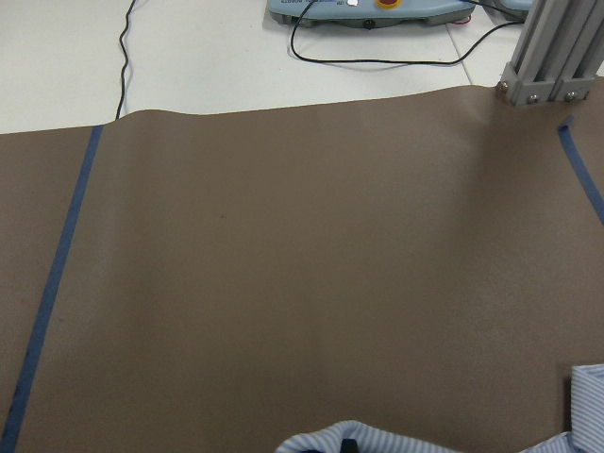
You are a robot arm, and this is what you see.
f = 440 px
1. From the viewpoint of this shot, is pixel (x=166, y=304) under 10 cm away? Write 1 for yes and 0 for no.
0
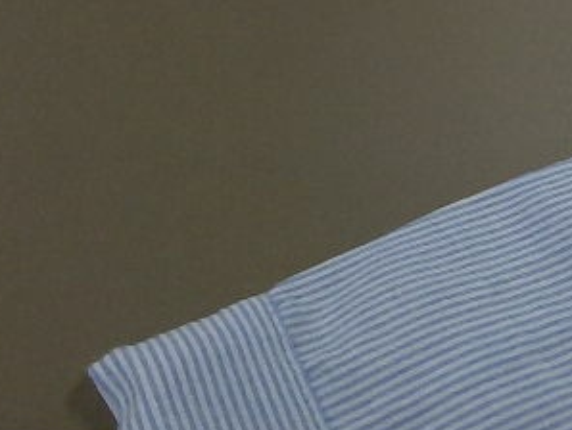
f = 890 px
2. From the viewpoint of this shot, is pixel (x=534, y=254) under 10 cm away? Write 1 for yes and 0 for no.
0
